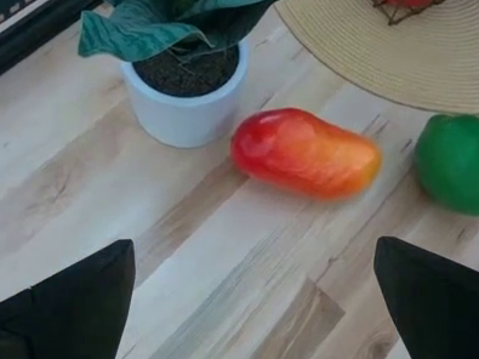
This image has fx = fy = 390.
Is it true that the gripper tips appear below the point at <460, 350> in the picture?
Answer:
no
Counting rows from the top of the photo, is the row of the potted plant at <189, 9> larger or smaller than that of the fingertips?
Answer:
smaller
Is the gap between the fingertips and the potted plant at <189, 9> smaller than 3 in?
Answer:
no
